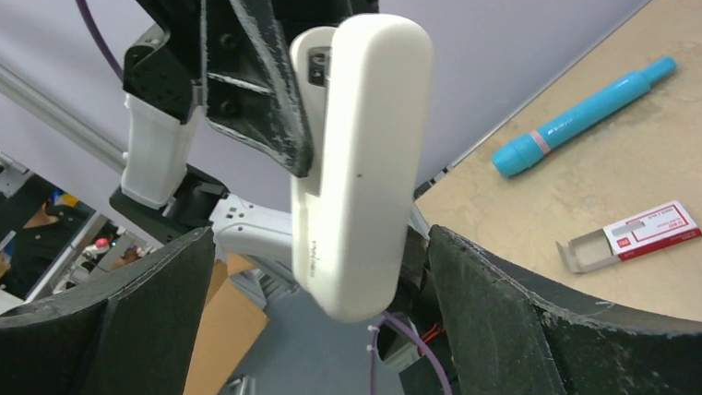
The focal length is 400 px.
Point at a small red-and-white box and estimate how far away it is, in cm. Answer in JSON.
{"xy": [660, 227], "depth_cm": 37.9}
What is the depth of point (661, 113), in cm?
46.6
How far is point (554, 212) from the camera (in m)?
0.490
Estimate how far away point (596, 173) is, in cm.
48.2
